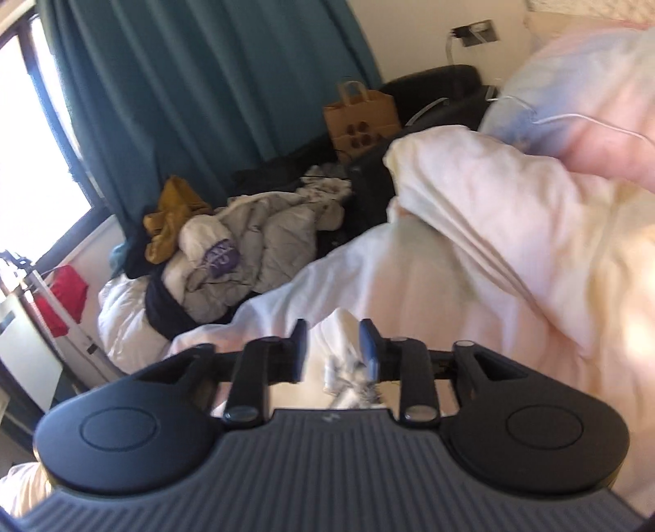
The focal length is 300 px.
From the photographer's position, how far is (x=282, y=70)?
1262mm

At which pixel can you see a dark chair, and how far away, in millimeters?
(442, 94), 1035 millimeters

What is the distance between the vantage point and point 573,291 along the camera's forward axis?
0.184 metres

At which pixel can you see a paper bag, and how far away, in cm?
[362,119], 119.6 cm

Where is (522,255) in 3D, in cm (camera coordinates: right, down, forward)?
(17.3, -0.2, 24.2)

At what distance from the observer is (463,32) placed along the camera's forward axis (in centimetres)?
88.5

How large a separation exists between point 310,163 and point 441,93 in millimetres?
667

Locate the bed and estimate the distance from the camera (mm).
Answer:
(423,280), 288 mm

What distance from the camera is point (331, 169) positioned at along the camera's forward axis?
125.6cm

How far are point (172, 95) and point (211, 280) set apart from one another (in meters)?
0.866

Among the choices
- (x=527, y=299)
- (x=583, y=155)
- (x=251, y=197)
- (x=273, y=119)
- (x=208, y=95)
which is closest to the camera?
(x=527, y=299)

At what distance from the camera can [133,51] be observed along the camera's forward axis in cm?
88.6

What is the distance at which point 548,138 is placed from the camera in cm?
31.6

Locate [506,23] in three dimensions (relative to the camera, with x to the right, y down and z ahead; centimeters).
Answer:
(61.7, -83.7, 71.0)

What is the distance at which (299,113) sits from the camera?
136.4cm

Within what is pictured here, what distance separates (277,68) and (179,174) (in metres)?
0.683

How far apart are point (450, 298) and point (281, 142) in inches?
50.83

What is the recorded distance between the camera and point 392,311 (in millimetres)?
263

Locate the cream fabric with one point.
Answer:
[348, 364]

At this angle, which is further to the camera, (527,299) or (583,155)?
(583,155)

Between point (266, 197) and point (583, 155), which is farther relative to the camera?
point (266, 197)
